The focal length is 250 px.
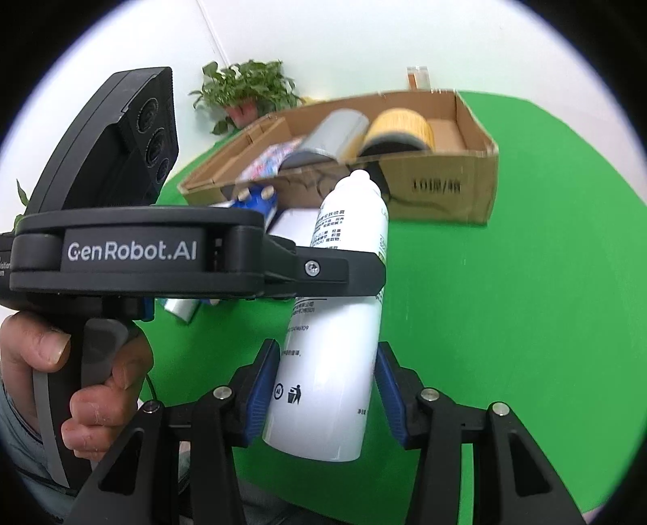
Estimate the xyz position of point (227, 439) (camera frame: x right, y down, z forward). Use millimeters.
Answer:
(-30, 50, 60)

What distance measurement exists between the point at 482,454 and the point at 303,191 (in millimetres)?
254

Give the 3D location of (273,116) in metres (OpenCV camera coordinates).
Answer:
(-0.127, -0.397, 0.516)

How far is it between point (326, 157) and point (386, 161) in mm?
57

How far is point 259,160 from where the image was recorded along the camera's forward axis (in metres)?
0.386

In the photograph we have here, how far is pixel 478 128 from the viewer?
0.714ft

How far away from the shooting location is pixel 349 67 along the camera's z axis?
2.516 ft

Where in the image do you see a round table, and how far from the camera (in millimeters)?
(525, 282), 162 millimeters

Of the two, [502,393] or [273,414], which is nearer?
[273,414]

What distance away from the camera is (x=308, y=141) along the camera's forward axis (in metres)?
0.235

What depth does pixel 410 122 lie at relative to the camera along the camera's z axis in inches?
8.24

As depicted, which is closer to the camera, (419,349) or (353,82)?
(419,349)

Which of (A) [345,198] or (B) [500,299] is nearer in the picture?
(A) [345,198]

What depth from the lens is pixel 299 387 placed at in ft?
0.287

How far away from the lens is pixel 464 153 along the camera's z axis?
0.161 metres

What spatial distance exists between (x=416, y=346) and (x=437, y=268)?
0.074 meters

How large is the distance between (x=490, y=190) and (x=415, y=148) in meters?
0.076

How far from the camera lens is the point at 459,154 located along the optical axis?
0.535 ft
